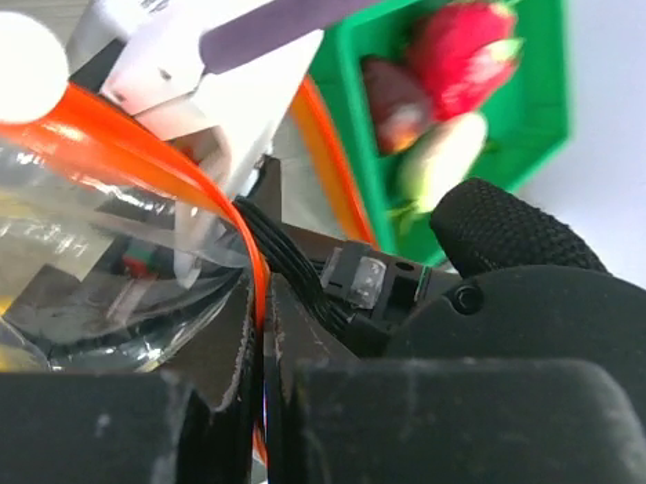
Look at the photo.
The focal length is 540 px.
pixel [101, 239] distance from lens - 0.134 metres.
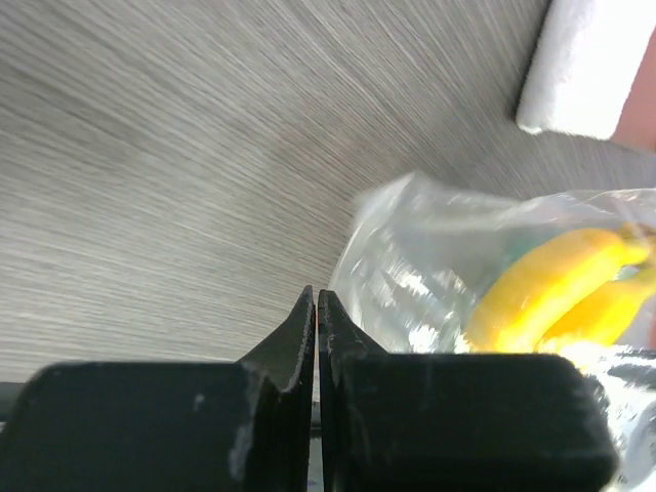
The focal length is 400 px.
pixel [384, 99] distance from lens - 0.257 metres.
